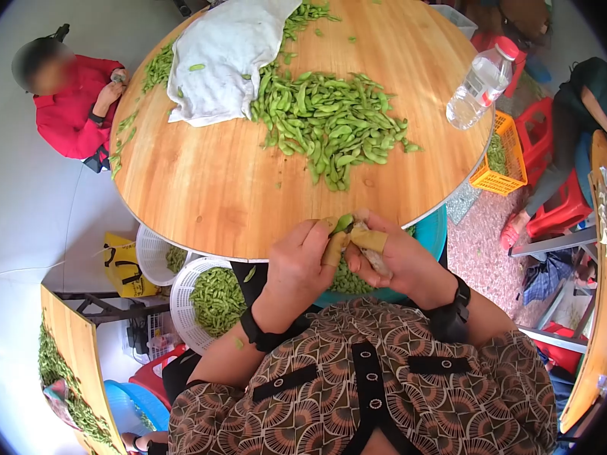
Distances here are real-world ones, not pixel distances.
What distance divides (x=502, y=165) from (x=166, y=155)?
1624mm

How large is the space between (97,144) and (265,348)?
964 millimetres

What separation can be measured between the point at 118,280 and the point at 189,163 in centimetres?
89.7

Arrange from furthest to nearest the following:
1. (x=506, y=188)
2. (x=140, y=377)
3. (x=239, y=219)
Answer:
1. (x=506, y=188)
2. (x=140, y=377)
3. (x=239, y=219)

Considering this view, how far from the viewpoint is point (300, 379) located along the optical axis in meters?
0.208

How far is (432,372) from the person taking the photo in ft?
0.569

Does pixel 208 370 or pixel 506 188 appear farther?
pixel 506 188

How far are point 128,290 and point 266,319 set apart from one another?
1032 millimetres

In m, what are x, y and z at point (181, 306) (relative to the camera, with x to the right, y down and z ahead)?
(-0.546, 0.359, 0.906)

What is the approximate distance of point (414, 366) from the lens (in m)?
0.185

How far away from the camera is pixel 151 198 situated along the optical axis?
0.423m

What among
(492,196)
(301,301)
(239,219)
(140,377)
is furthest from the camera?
(492,196)

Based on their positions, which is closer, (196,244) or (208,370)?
(208,370)

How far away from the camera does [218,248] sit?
14.87 inches

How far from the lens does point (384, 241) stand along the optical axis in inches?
9.78

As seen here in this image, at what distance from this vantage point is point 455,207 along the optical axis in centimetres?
104.2

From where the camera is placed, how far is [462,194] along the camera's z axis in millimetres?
1054

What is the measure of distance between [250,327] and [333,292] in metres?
0.284

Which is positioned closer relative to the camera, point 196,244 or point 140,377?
point 196,244

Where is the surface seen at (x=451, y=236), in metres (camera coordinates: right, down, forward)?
(0.753, 0.048, 1.015)

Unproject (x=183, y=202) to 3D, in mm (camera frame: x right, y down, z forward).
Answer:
(-229, -47, 406)

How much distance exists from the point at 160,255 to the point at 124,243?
22.2 centimetres

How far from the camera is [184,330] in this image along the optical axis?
2.822 ft
